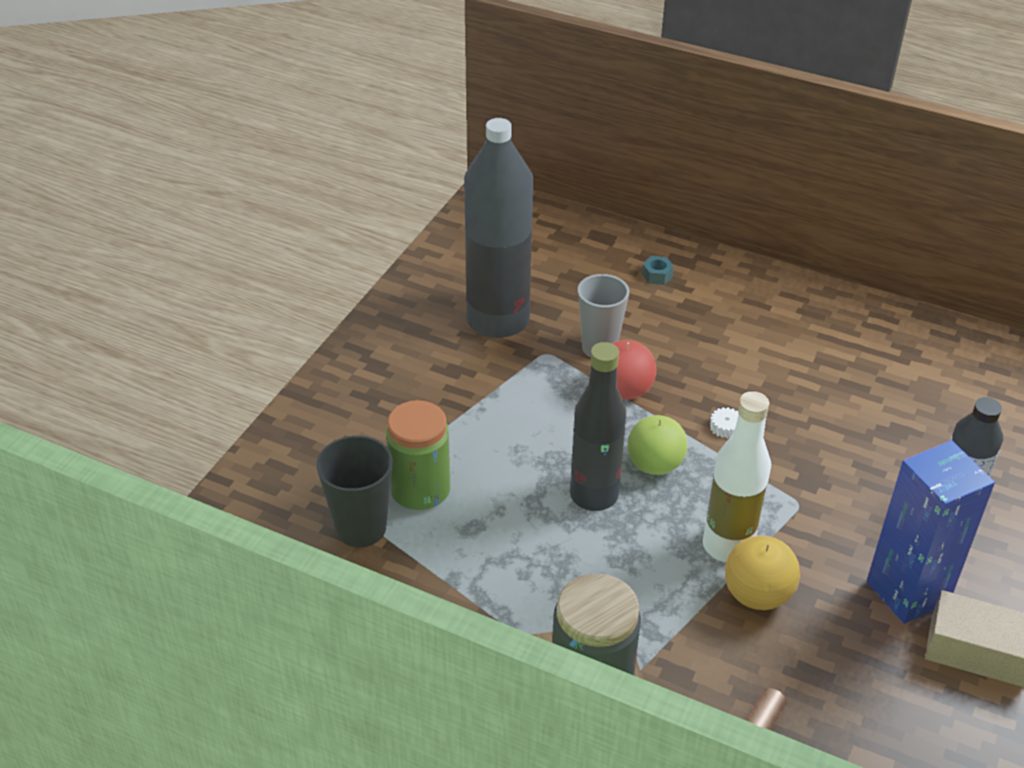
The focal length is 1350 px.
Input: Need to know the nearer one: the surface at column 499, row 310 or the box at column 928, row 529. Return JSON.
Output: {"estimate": "box at column 928, row 529"}
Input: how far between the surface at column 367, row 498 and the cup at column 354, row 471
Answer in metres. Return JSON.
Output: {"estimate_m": 0.08}
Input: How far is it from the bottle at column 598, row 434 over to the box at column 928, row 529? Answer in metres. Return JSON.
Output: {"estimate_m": 0.37}
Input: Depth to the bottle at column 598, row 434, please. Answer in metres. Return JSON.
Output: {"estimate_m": 1.53}
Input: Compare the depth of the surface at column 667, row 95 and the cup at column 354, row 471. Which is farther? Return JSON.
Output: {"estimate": "surface at column 667, row 95"}
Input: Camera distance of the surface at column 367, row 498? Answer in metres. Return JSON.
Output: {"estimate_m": 1.51}
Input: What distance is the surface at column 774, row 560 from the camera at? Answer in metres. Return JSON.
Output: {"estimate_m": 1.48}
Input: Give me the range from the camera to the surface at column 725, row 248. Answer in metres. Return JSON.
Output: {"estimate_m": 2.00}
